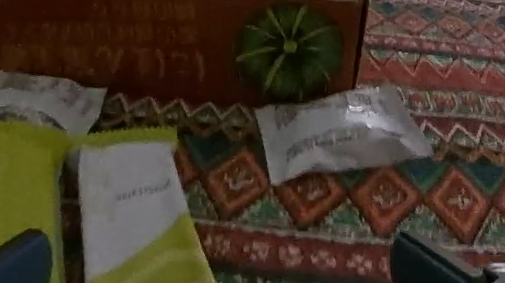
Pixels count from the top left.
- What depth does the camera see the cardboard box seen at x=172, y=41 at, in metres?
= 0.29
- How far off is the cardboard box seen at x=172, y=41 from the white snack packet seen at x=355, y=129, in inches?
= 4
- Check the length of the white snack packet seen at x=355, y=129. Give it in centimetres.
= 8
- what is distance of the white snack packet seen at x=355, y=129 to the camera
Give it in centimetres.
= 25
